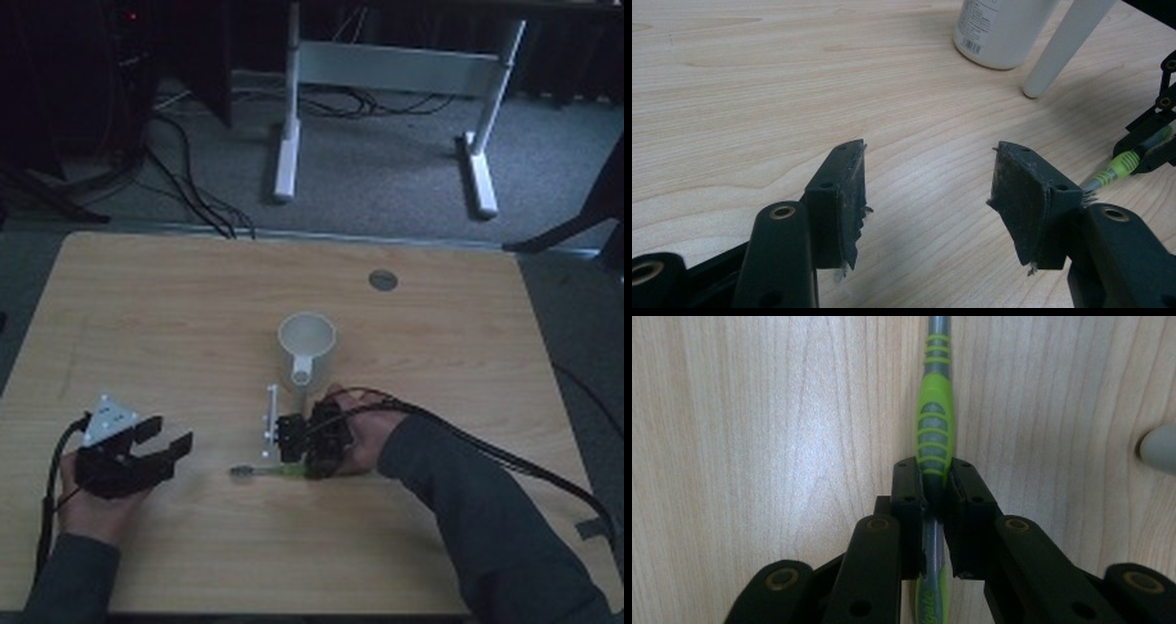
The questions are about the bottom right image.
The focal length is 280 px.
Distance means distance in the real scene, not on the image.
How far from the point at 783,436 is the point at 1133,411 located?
13.0cm

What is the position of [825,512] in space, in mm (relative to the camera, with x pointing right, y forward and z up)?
(-31, 111, -17)

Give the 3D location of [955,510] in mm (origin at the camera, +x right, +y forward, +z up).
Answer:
(14, 74, -11)

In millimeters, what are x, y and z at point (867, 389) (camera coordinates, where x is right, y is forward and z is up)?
(-13, 100, 29)

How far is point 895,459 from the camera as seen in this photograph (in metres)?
0.11

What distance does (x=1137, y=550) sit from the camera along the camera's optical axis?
0.12 m

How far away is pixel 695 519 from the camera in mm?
111

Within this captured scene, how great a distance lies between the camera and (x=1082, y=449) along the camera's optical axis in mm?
106

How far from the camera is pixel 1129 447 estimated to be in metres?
0.11

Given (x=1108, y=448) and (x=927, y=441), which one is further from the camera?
(x=1108, y=448)

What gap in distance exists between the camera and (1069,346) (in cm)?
9.7

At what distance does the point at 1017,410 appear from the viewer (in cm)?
10.2

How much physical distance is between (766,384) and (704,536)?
68 millimetres

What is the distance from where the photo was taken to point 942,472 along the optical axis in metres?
0.08

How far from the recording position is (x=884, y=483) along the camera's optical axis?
4.28 inches

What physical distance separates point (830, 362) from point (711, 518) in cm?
7.8

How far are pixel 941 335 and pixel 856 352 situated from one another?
33mm

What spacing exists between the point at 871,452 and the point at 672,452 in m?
0.07

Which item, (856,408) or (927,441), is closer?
(927,441)

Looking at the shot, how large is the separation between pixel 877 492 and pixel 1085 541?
8.9 cm

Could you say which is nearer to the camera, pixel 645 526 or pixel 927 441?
pixel 927 441
